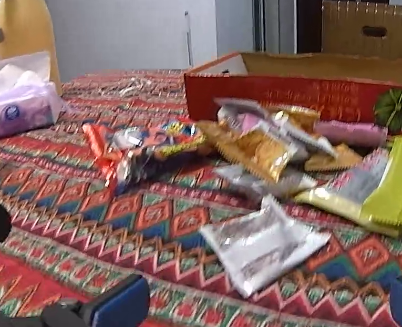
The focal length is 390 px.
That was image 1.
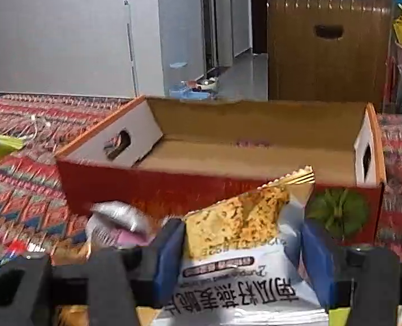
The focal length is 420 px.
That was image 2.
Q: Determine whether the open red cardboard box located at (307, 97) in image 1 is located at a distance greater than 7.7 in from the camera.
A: Yes.
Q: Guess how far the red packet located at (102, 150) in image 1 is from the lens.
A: 15.5 in.
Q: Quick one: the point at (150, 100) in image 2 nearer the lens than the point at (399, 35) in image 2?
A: Yes.
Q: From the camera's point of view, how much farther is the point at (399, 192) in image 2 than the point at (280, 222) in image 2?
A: 12.1 in.
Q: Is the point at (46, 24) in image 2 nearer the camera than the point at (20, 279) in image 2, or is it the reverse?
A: The point at (20, 279) in image 2.
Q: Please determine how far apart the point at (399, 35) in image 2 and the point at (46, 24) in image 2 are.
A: 107.5 in.
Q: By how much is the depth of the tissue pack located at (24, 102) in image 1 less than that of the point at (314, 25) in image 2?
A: 23.9 in.
